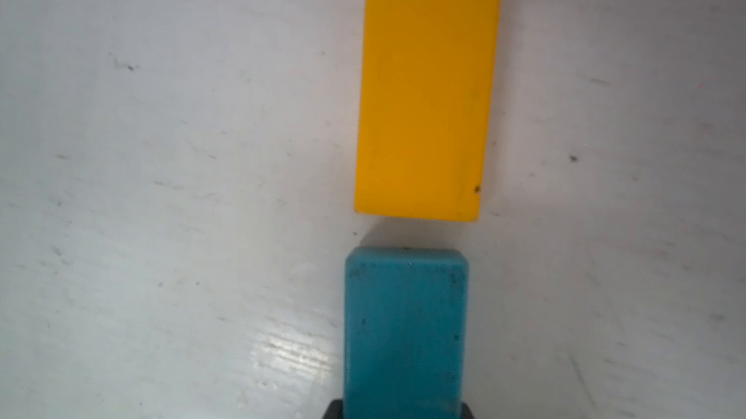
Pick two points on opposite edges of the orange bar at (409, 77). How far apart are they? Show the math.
True size ≈ 2.8 cm
Edge pixels: (361, 75), (492, 82)
Apparent size = √((492 - 361)² + (82 - 75)²) = 131 px
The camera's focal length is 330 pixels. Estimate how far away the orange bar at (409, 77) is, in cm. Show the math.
Distance = focal length · true size / apparent size = 330 · 2.8 / 131 = 7.1 cm
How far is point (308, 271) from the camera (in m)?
0.09
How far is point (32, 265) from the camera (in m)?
0.10
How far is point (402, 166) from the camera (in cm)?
7.5
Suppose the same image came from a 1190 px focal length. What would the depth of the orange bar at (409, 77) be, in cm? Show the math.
Distance = focal length · true size / apparent size = 1190 · 2.8 / 131 = 25.4 cm
